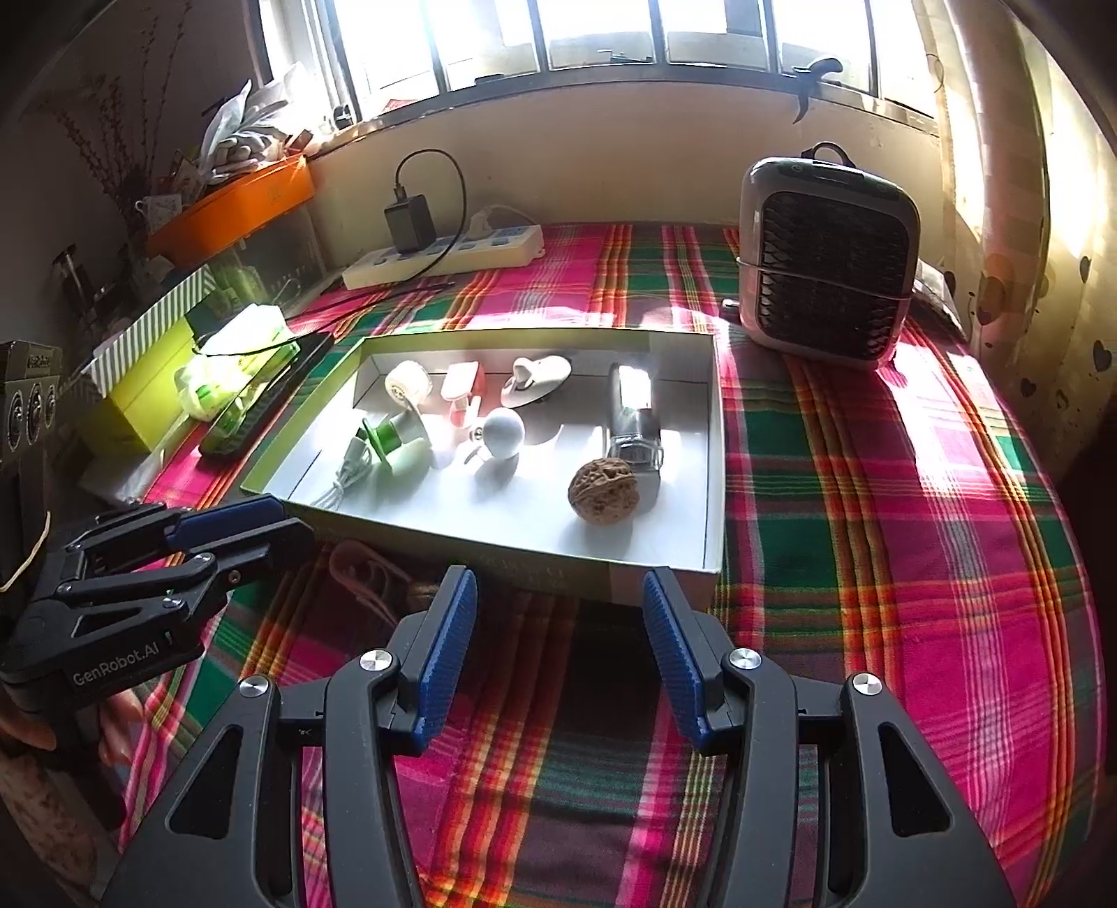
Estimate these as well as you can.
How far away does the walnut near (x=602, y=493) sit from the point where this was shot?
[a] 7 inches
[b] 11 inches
a

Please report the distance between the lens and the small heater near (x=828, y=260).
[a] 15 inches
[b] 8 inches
b

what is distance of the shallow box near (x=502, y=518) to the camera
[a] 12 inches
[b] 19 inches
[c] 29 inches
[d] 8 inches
d

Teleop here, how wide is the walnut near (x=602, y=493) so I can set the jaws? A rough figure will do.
1 inch

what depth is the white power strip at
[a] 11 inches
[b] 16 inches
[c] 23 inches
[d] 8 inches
b

